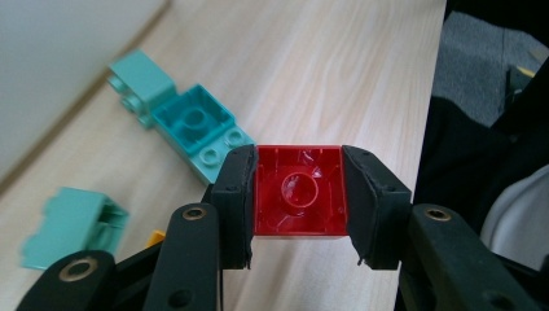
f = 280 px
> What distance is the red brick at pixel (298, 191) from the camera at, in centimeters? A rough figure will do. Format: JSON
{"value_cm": 9}
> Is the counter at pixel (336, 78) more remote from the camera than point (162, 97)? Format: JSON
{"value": true}
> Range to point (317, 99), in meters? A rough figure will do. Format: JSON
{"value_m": 0.19}
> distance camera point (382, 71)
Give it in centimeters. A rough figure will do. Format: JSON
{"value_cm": 21}
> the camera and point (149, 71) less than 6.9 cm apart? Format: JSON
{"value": false}
